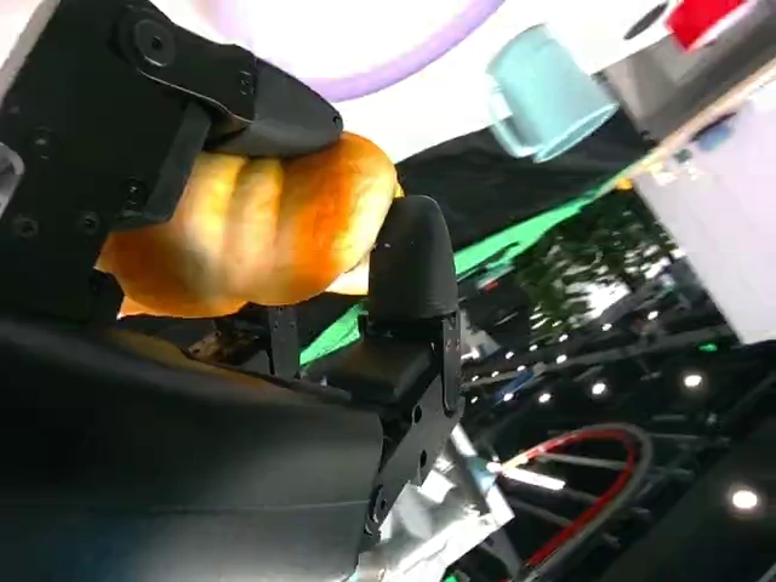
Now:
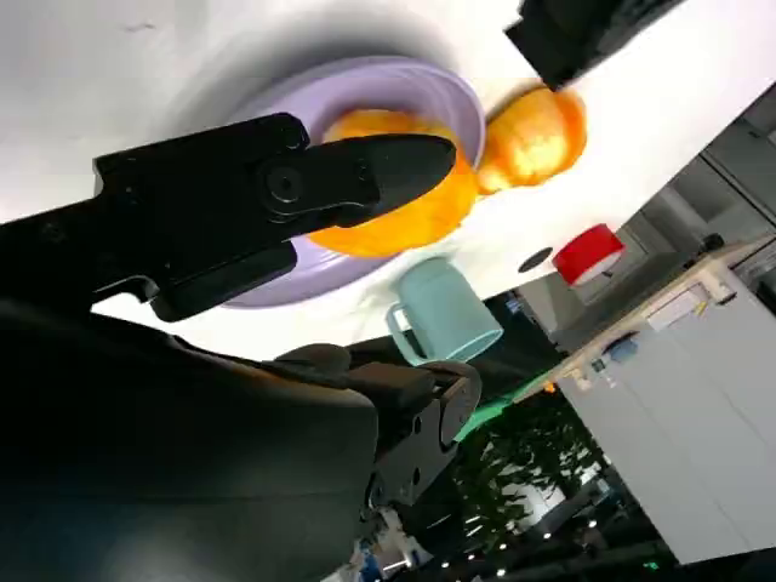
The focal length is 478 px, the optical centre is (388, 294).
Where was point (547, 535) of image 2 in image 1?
[607, 327]
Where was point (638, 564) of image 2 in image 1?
[695, 346]
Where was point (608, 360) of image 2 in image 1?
[695, 149]
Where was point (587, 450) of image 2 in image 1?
[656, 247]
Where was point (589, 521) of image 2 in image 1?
[650, 313]
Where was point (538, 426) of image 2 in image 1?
[607, 226]
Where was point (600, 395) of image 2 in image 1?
[680, 189]
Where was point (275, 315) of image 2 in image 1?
[367, 113]
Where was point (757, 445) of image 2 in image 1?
out of view
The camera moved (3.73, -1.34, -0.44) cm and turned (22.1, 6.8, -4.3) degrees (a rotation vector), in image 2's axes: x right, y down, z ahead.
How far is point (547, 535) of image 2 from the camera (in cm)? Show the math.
In image 1: (607, 327)
Lens distortion: small
With the camera's turn undone = (607, 327) rotated by (-22.1, -6.8, 4.3) degrees = (551, 537)
Shift in x = 551 − 547 = 4 px, too small to triangulate
Depth ≈ 437.5 cm
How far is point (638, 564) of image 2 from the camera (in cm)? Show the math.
In image 1: (695, 346)
Lens distortion: small
With the camera's turn undone = (695, 346) rotated by (-22.1, -6.8, 4.3) degrees = (642, 564)
Shift in x = 642 − 638 = 4 px, too small to triangulate
Depth ≈ 399.9 cm
